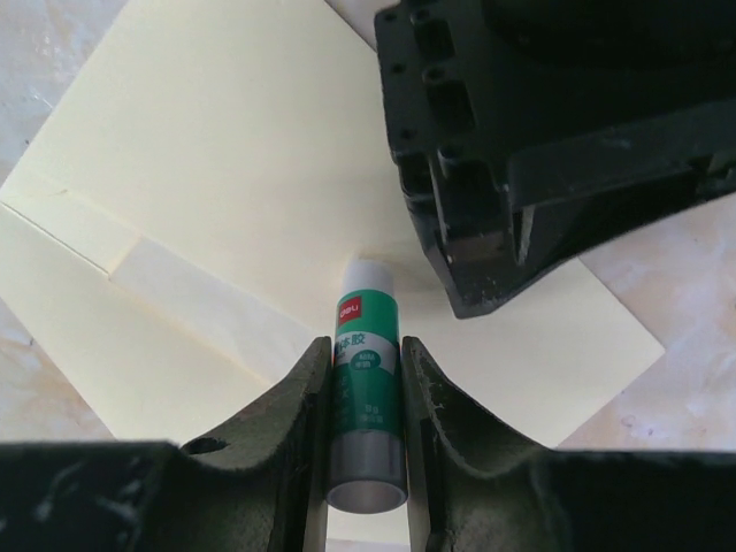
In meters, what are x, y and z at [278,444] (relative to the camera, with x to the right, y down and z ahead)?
(-0.013, 0.025, 0.074)

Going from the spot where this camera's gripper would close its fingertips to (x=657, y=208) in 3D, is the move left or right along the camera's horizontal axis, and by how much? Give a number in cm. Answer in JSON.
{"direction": "right", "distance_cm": 6.9}

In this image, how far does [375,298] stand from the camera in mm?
150

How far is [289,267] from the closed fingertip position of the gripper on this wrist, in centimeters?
4.3

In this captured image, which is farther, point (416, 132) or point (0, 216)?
point (0, 216)

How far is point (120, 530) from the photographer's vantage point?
0.031m

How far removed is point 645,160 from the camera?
0.240 ft

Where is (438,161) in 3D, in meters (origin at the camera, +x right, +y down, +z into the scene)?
(0.012, -0.019, 0.082)

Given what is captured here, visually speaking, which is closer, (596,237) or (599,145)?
(599,145)

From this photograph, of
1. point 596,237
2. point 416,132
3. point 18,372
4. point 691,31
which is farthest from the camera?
point 18,372

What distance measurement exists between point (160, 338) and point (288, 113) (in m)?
0.090

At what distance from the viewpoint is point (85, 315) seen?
0.172m

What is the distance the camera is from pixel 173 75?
14.6 cm

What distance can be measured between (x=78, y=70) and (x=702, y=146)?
0.513 ft

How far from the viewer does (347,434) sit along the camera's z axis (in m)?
0.119

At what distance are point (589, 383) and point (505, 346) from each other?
0.043 metres

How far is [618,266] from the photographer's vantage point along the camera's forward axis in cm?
18.1

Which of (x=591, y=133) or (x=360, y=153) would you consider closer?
(x=591, y=133)

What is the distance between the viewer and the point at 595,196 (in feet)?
0.397

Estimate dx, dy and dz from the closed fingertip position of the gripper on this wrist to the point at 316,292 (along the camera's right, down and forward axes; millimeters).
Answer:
(-18, -16, 26)

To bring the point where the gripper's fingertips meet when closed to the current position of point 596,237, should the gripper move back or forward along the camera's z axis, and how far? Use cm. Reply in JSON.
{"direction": "back", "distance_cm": 1.8}

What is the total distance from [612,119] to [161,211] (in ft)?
0.446

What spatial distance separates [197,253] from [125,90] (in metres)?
0.053

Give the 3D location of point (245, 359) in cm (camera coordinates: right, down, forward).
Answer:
(-4.4, 3.0, 18.3)

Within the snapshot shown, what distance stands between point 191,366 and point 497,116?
5.74 inches

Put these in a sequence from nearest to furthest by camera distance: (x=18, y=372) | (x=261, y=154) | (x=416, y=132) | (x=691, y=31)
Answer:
(x=691, y=31)
(x=416, y=132)
(x=261, y=154)
(x=18, y=372)

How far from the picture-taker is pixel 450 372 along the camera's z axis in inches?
7.56
